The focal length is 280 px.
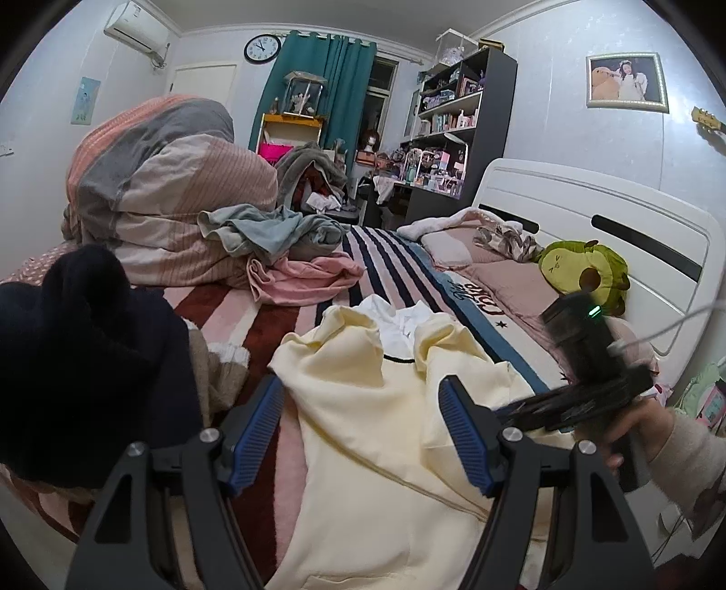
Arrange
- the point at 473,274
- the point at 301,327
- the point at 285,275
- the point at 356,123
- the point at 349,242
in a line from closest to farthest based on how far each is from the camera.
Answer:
the point at 301,327 < the point at 285,275 < the point at 473,274 < the point at 349,242 < the point at 356,123

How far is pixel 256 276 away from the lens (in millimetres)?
499

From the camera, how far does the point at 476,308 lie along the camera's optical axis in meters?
0.73

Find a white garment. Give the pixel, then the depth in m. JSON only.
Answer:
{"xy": [403, 325], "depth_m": 0.535}

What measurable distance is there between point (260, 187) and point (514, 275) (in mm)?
845

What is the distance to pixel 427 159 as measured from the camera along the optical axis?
2152 millimetres

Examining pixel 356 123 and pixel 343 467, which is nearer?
pixel 343 467

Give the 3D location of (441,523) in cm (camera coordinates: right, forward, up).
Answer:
(7.7, 19.9, -20.8)

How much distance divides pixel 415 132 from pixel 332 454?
9.511 ft

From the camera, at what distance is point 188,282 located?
483 mm

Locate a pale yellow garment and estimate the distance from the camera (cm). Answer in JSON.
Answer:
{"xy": [389, 435], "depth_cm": 28.0}

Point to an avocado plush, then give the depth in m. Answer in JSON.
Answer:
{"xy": [585, 272], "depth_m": 0.688}

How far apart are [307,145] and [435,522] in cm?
223.7

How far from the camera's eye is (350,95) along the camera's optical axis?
2340 millimetres

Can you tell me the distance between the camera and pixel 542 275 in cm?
85.4

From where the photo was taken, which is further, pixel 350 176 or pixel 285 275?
pixel 350 176

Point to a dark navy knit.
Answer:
[86,363]

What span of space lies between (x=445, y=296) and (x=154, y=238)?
0.76m

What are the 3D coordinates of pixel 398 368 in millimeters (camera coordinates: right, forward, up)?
(57, 414, -95)

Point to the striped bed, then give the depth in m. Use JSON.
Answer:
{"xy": [376, 253], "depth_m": 1.022}

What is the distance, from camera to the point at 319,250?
2.016 ft

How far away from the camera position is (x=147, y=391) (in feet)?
0.40

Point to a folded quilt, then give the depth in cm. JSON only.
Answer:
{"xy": [172, 191], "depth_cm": 45.7}
